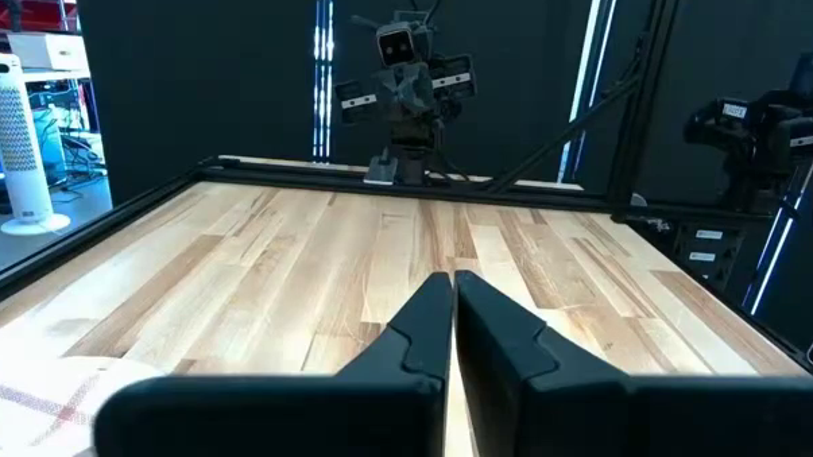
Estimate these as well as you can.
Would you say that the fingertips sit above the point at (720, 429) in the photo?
yes
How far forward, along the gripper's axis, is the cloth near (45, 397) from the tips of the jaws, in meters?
0.142 meters
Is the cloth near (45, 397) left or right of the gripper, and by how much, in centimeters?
left: 26.8 centimeters
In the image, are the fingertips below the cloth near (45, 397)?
no
